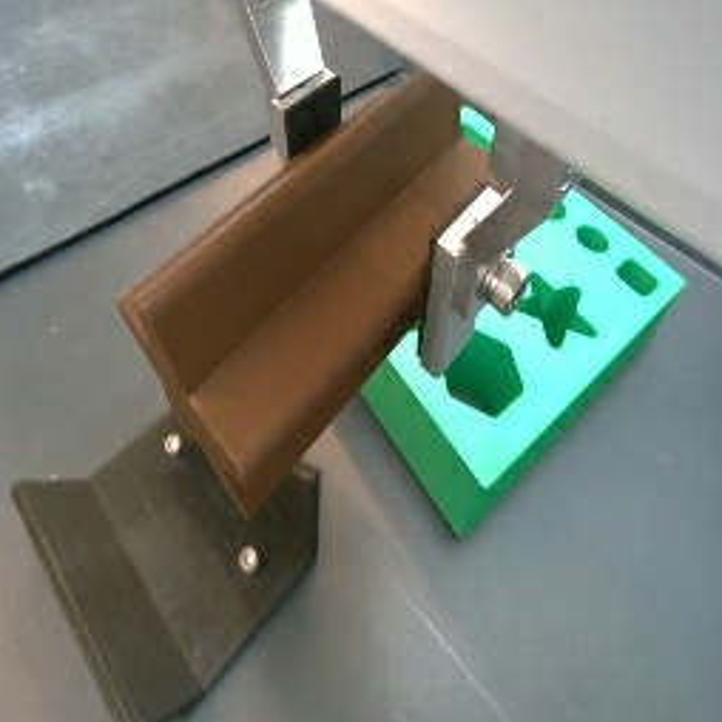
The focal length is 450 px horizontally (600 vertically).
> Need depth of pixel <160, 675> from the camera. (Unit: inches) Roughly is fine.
~8 inches
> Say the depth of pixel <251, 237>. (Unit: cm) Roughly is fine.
~12 centimetres
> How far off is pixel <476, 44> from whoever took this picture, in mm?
~74 millimetres
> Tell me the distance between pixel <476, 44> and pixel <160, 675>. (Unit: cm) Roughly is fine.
~23 centimetres
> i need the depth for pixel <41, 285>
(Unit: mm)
~338 millimetres
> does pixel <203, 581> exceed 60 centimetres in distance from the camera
no
